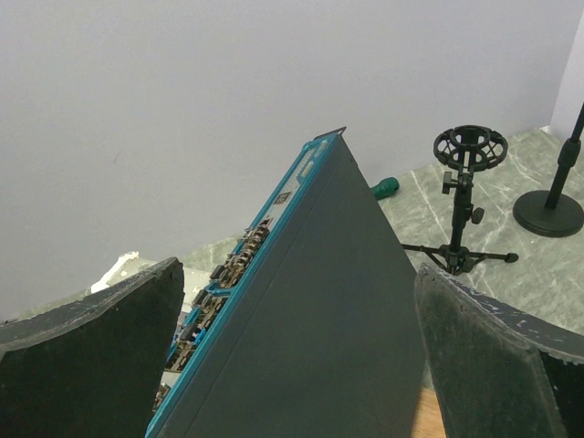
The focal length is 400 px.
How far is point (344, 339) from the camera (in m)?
0.356
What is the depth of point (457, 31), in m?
0.675
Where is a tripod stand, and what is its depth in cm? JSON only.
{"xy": [473, 152], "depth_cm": 52.0}
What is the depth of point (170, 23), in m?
0.514
